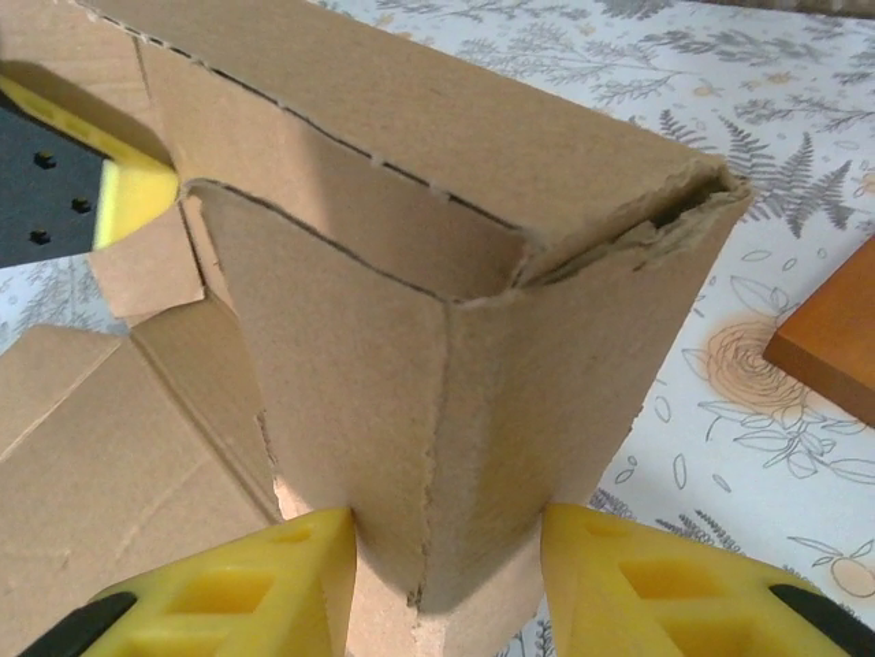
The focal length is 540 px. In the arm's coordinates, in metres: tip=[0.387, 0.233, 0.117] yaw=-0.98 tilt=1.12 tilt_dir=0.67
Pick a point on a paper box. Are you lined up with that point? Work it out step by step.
Paper box: at (412, 344)
Where the gripper would land, going straight down: (448, 531)
Offset right in the image ≈ 0.005 m, after correcting for the viewing angle (in raw pixels, the point is left of the landing spot)
Offset up in the image ≈ 0.004 m
Image right, in the arm's axes = (cos(yaw), sin(yaw)) = (cos(-0.98), sin(-0.98)) = (0.557, -0.830)
Image up, in the arm's axes = (-sin(yaw), cos(yaw)) = (0.830, 0.557)
Move = offset right * image right + offset up * image up = 0.005 * (0.557, -0.830) + 0.004 * (0.830, 0.557) = (0.006, -0.002) m
Goal = tip + move = (0.387, 0.233) + (0.006, -0.002) = (0.393, 0.231) m
Length of the move = sqrt(0.006^2 + (-0.002)^2) = 0.006 m
Lined up (within 0.02 m)? 0.006 < 0.02, so yes
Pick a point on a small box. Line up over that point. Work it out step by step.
Small box: at (834, 344)
Where the gripper would land, going straight down: (448, 531)
Offset right in the image ≈ 0.128 m
Offset up in the image ≈ 0.080 m
Image right, in the arm's axes = (cos(yaw), sin(yaw)) = (cos(-0.98), sin(-0.98)) = (0.557, -0.830)
Image up, in the arm's axes = (-sin(yaw), cos(yaw)) = (0.830, 0.557)
Move = offset right * image right + offset up * image up = 0.128 * (0.557, -0.830) + 0.080 * (0.830, 0.557) = (0.138, -0.062) m
Goal = tip + move = (0.387, 0.233) + (0.138, -0.062) = (0.525, 0.171) m
Length of the move = sqrt(0.138^2 + (-0.062)^2) = 0.151 m
Lined up already (within 0.02 m)? 0.151 >= 0.02, so no
